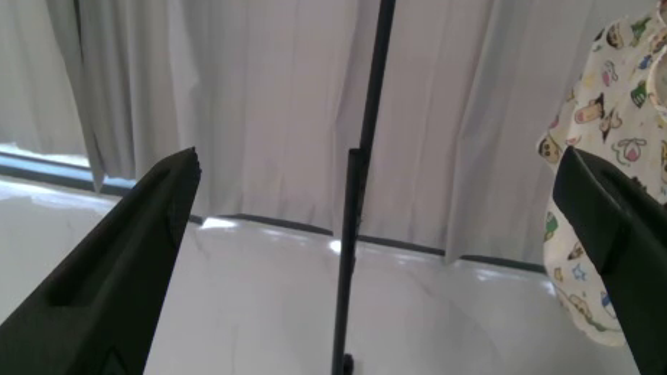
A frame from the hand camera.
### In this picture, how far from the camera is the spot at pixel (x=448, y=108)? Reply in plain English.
Roughly 1.51 metres.

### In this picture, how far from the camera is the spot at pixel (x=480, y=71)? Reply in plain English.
Roughly 1.40 metres.

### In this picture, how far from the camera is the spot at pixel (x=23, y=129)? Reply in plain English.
Roughly 1.83 metres.

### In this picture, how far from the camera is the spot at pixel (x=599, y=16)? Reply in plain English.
Roughly 1.27 metres.

